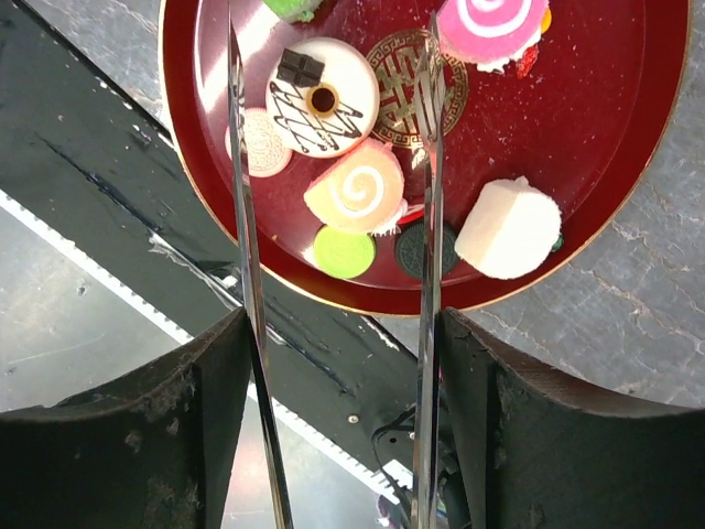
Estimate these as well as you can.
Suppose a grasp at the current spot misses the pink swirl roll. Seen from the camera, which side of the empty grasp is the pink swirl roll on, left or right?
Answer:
right
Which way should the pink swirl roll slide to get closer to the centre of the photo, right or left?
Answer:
left
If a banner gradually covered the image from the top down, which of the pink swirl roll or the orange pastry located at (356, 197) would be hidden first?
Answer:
the pink swirl roll
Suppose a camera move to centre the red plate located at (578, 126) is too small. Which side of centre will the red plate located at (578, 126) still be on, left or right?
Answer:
right
